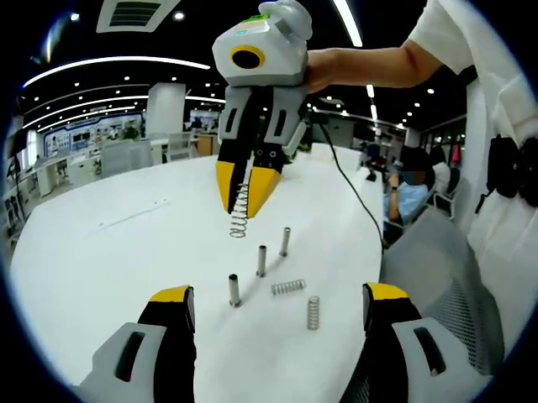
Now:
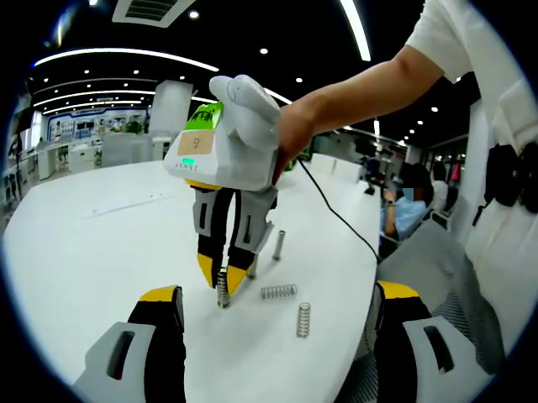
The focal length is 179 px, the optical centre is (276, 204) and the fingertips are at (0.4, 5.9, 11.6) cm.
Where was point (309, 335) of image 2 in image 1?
[319, 327]
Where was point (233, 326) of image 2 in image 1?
[244, 324]
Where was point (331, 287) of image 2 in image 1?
[338, 280]
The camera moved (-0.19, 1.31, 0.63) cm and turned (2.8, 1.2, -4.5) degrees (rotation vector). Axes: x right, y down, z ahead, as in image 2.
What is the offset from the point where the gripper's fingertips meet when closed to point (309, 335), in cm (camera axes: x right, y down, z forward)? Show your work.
Same point in image 1: (319, 327)
Lens distortion: too large to triangulate
Depth by eye ≈ 18.3 cm
Right of the camera ≈ 4.3 cm
Down from the camera ≈ 16.9 cm
Offset = (right, down, depth) - fingertips = (4.3, 16.9, 18.3) - (0.4, 5.9, 11.6) = (3.9, 11.0, 6.7) cm
Would closing now pinch that exact spot? no
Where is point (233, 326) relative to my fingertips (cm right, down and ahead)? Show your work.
Same point in image 1: (244, 324)
Lens distortion: too large to triangulate
Depth by eye ≈ 17.9 cm
Right of the camera ≈ -5.3 cm
Down from the camera ≈ 15.1 cm
Offset = (right, down, depth) - fingertips = (-5.3, 15.1, 17.9) - (0.4, 5.9, 11.6) = (-5.7, 9.2, 6.3) cm
Would closing now pinch that exact spot? no
